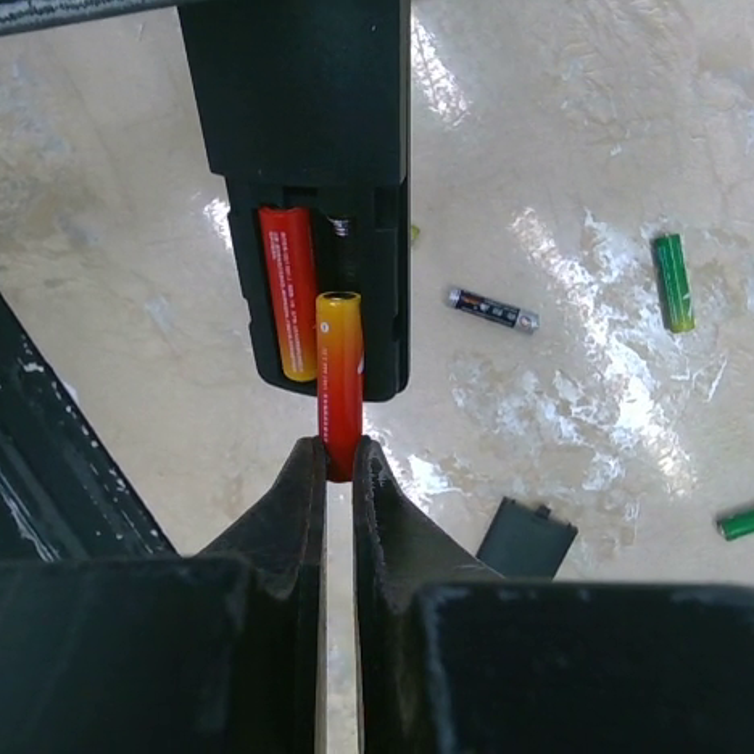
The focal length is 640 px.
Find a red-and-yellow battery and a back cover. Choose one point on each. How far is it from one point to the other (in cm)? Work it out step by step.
Red-and-yellow battery: pixel (339, 360), depth ≈ 13.1 cm
Back cover: pixel (529, 538), depth ≈ 30.7 cm
Offset in the image plane ≈ 12.2 cm
Depth offset = 30.7 − 13.1 = 17.6 cm
Total distance = √(offset in the image plane² + depth offset²) = √(12.2² + 17.6²) = 21.4 cm
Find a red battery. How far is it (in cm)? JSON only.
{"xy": [284, 285], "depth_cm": 13.2}
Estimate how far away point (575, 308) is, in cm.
29.2
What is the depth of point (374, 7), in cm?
9.5
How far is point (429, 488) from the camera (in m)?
0.32
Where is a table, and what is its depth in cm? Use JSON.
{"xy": [624, 110], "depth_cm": 27.5}
